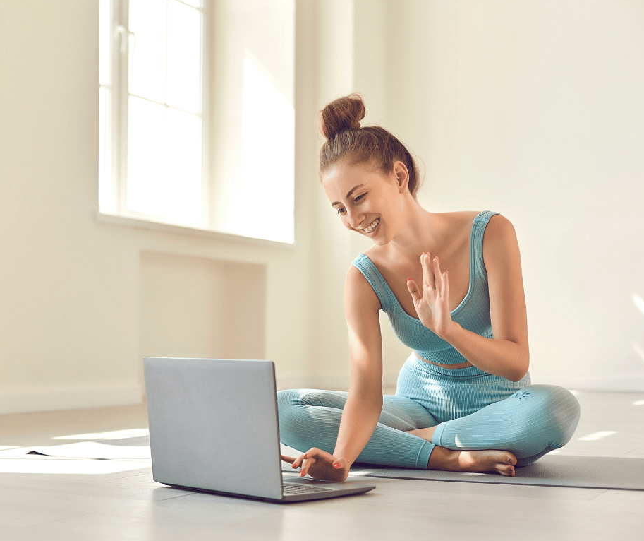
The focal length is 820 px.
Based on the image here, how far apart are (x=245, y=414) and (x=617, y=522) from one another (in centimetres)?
56

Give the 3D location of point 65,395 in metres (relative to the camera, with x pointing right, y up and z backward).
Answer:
(-1.10, -0.54, -3.53)

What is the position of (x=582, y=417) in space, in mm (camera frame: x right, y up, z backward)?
(995, -563, -3160)

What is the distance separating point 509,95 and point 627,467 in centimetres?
392

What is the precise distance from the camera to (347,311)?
5.72 feet

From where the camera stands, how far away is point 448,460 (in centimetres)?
171

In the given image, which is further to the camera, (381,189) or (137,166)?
(137,166)

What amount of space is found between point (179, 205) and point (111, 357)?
121 cm

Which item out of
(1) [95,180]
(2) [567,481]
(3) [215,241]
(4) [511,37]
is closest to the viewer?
(2) [567,481]

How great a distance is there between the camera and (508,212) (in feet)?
17.3

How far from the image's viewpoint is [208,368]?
131 centimetres

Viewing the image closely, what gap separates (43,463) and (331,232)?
360cm

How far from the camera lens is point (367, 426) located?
160cm

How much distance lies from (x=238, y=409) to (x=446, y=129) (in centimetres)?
446

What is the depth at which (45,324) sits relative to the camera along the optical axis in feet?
11.4

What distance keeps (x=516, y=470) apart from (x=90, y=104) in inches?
110

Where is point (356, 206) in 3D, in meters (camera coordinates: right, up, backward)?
(0.07, 0.12, -1.56)

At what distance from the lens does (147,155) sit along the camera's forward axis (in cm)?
446

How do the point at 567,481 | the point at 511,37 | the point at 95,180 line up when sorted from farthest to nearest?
the point at 511,37 > the point at 95,180 > the point at 567,481

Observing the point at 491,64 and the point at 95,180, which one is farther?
the point at 491,64

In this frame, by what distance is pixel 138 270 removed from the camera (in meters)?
3.94

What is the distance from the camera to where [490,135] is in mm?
5356

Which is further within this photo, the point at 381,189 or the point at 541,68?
the point at 541,68
